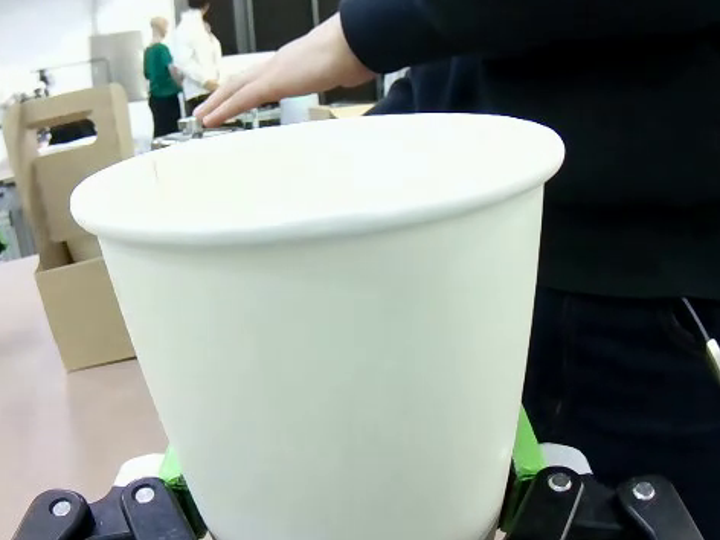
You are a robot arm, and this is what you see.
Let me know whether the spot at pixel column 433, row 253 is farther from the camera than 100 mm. Nope
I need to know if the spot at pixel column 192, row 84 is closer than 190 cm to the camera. Nope
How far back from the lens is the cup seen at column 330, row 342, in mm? 71 mm
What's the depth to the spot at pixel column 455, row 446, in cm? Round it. 9 cm
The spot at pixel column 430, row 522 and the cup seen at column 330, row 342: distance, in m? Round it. 0.04 m
